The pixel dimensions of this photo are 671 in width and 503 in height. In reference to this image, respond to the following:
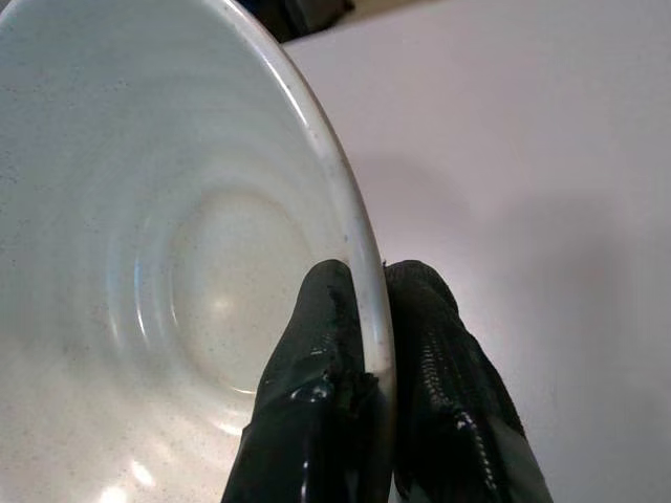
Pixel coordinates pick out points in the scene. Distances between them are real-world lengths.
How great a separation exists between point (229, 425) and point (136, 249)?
0.227 feet

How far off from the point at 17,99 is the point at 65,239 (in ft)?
0.17

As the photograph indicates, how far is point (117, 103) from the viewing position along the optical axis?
4.96 inches

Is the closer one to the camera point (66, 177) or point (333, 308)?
point (333, 308)

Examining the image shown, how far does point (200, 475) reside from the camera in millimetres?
141

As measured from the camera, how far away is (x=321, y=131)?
0.07 m

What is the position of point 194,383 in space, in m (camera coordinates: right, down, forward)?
(-0.049, 0.047, 0.146)

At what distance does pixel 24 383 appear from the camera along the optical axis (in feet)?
0.46

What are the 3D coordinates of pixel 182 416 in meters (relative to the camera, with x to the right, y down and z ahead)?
(-0.053, 0.058, 0.145)

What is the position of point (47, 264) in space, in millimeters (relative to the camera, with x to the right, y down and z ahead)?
(-103, 6, 150)

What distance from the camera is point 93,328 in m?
0.15

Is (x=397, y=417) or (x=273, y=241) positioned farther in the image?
(x=273, y=241)

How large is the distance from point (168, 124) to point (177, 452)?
0.11 meters

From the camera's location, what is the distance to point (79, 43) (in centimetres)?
10.9

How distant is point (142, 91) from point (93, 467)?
12.7 centimetres

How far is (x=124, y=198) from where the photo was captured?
0.15 metres

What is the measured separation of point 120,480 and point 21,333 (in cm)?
6.0

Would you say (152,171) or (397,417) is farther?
(152,171)

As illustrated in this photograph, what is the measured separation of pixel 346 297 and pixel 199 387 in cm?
9.8

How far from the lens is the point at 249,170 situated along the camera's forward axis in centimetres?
12.0

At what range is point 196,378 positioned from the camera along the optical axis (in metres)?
0.15
